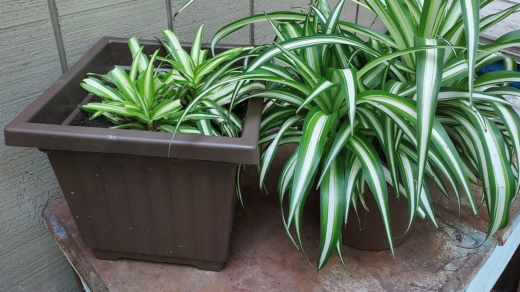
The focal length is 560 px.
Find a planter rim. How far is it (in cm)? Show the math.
Location: (129, 136)
Opposite edges: (17, 116), (257, 139)
Span in pixels = √((257 − 17)² + (139 − 116)²) = 241 px
Actual span ≈ 27.2 cm
Depth = focal length × actual span / span in pixels = 560 × 27.2 / 241 = 63.2 cm
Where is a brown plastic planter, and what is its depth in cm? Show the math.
Location: (138, 173)
Opposite edges: (33, 103), (228, 233)
Span in pixels = √((228 − 33)² + (233 − 103)²) = 234 px
Actual span ≈ 28.3 cm
Depth = focal length × actual span / span in pixels = 560 × 28.3 / 234 = 67.7 cm
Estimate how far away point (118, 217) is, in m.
0.703
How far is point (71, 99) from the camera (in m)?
0.745
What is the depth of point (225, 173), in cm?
64.8
